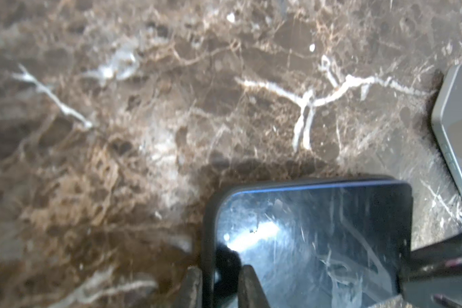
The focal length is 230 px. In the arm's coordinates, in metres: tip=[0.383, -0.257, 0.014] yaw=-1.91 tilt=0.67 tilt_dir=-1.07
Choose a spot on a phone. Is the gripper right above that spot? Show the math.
Phone: pixel (456, 124)
Where the gripper would land: (216, 281)
Offset right in the image ≈ 0.250 m
Offset up in the image ≈ 0.072 m
Image right, in the arm's axes = (cos(yaw), sin(yaw)) = (cos(-1.91), sin(-1.91)) = (-0.333, -0.943)
Image up, in the arm's axes = (-sin(yaw), cos(yaw)) = (0.943, -0.333)
Move = offset right × image right + offset up × image up = 0.250 × (-0.333, -0.943) + 0.072 × (0.943, -0.333) = (-0.015, -0.260) m
New position = tip + move = (0.383, -0.257) + (-0.015, -0.260) = (0.368, -0.517) m
Length of the move = √((-0.015)² + (-0.260)²) = 0.260 m
Lined up (within 0.02 m)? 0.260 ≥ 0.02, so no
